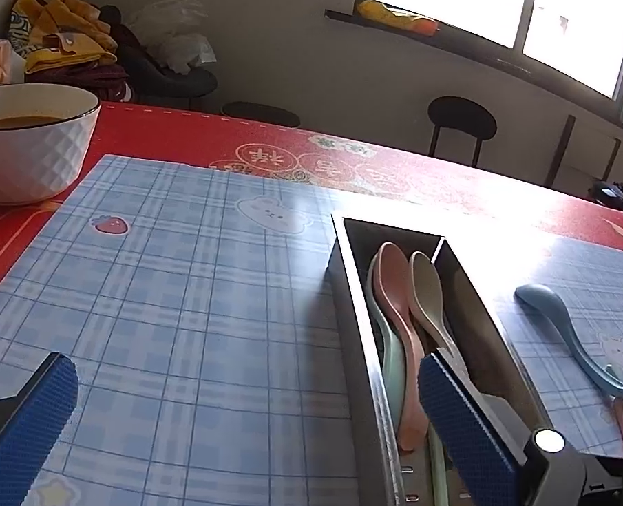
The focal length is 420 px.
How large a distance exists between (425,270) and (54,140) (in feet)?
0.915

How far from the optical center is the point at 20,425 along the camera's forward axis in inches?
2.60

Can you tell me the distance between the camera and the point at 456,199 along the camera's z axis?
51.4cm

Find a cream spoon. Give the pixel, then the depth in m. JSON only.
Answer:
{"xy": [430, 290], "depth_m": 0.280}

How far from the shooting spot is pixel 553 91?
1343 millimetres

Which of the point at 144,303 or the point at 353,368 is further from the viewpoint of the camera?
the point at 144,303

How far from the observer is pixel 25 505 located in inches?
4.49

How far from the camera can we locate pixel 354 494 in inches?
6.48

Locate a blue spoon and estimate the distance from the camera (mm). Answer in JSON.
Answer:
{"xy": [570, 330], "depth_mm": 299}

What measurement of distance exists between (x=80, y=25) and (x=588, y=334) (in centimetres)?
101.5

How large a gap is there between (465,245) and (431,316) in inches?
6.90

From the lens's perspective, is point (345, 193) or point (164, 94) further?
point (164, 94)

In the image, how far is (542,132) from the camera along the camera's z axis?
1.423 m

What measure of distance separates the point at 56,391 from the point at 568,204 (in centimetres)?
80.0

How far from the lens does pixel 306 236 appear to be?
0.344m

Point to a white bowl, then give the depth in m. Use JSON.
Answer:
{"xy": [21, 151], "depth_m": 0.240}

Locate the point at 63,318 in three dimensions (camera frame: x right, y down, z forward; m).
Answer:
(-0.134, 0.038, 0.202)

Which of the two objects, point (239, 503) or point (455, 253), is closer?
point (239, 503)

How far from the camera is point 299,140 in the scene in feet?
1.865

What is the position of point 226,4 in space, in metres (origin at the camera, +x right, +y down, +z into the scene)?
(-0.226, -0.729, 1.075)

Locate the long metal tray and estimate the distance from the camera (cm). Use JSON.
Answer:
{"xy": [350, 297], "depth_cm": 23.4}

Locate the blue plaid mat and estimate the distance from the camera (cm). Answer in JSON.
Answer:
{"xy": [177, 337], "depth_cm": 21.7}

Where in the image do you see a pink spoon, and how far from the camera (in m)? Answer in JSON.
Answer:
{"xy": [397, 317], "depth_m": 0.245}
